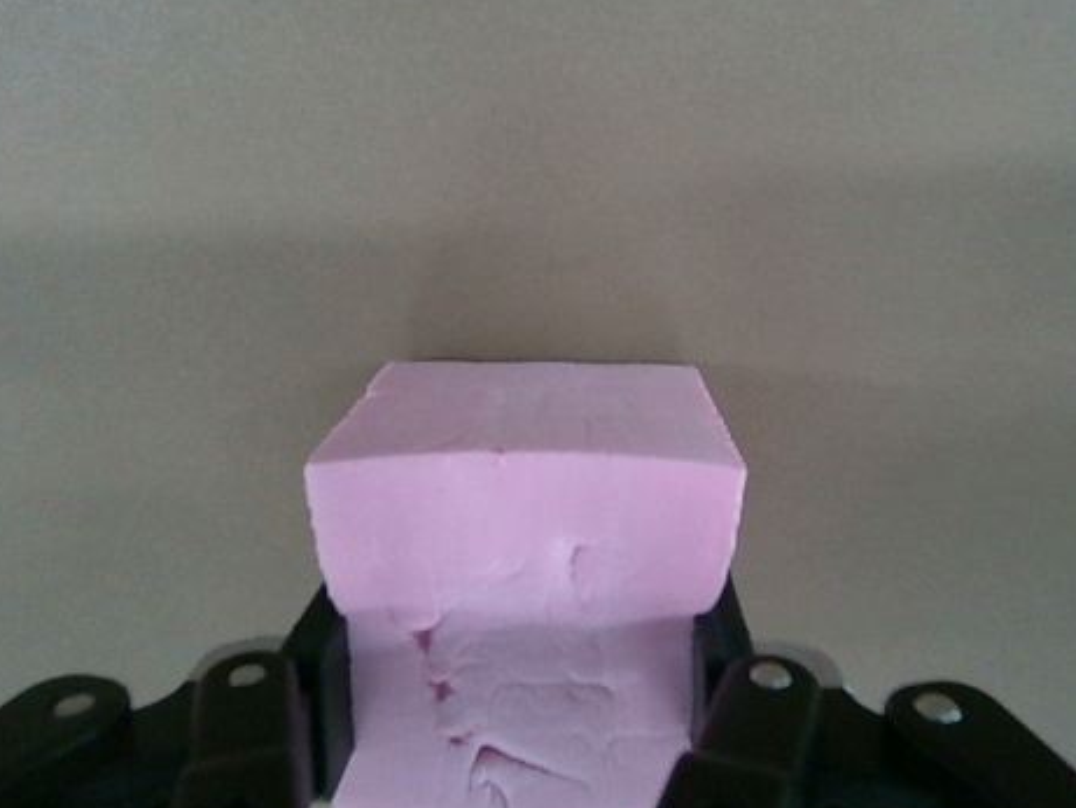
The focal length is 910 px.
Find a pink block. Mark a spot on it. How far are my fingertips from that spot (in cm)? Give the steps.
Where the fingertips would meet: at (531, 627), depth ~ 16.4 cm
Pink block: at (526, 521), depth ~ 13.1 cm
Forward = object depth - fingertip depth = 13.1 - 16.4 = -3.3 cm
Right of the fingertips ~ 0.1 cm
Down from the fingertips ~ -2.8 cm
Straight-line distance = sqrt(forward**2 + right**2 + down**2) = sqrt((-3.3)**2 + 0.1**2 + (-2.8)**2) = 4.3 cm
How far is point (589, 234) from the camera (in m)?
0.18
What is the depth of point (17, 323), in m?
0.19
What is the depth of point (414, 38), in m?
0.17
